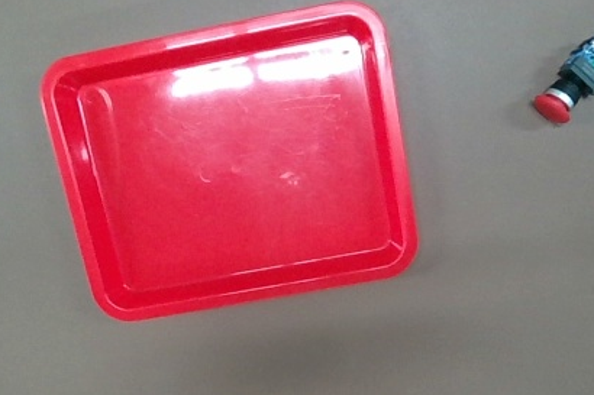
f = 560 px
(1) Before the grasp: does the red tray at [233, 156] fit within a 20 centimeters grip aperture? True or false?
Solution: False
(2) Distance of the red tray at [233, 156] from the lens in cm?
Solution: 56.4 centimeters
